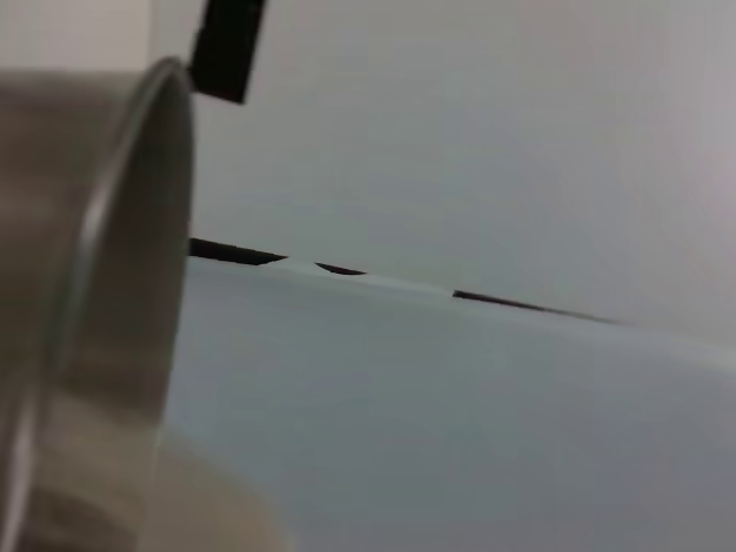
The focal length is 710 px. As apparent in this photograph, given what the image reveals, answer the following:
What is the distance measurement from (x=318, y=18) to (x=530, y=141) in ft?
0.866

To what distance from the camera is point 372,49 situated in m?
0.725

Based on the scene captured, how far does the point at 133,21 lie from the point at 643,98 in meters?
0.511

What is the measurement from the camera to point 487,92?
0.753 m

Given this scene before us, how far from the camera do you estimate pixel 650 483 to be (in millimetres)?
658

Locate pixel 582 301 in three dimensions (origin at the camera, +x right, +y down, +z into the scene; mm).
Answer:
(273, 32, 906)

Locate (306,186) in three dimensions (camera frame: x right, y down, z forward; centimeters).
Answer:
(-7.0, -10.3, 81.2)

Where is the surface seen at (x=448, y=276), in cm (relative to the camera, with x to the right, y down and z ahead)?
(10.1, 0.1, 89.0)

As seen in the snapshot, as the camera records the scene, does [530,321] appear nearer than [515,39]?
No

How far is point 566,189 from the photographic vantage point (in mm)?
818

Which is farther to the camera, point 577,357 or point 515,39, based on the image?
point 577,357

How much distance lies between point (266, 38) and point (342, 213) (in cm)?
21.4

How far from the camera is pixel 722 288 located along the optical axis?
883 mm

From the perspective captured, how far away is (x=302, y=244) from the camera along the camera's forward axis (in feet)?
2.810

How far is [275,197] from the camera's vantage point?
0.819 meters

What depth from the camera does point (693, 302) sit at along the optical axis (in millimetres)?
895

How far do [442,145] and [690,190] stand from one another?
0.290m

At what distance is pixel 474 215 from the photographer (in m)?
0.839

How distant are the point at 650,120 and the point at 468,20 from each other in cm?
22.9

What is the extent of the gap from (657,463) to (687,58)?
1.338 ft
